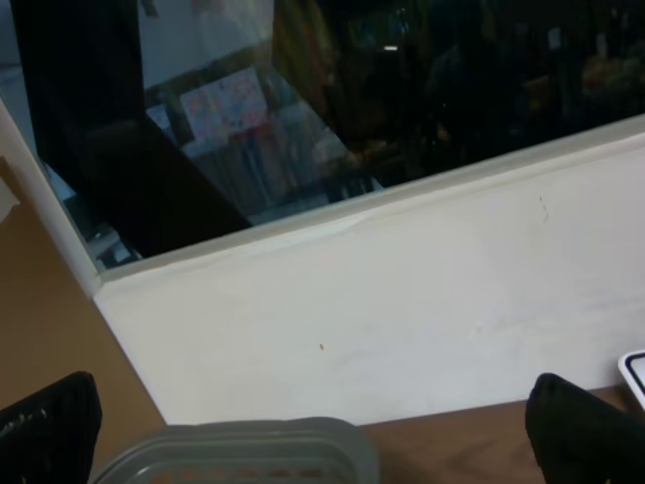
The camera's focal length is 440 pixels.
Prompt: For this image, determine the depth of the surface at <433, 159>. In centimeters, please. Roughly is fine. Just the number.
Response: 67

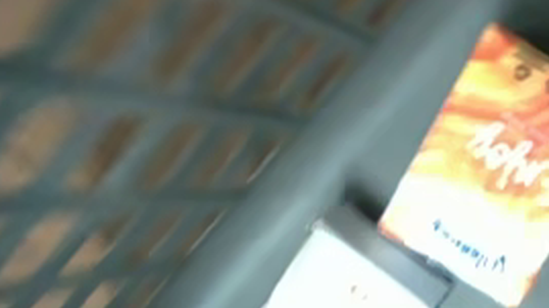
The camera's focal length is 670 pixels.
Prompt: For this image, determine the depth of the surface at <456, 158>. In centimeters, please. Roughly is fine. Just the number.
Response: 20

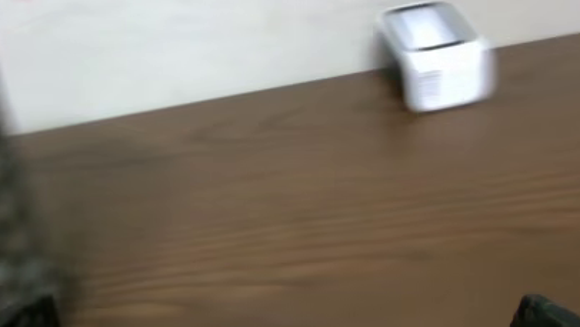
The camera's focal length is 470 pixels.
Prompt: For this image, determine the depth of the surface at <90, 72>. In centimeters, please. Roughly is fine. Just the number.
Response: 58

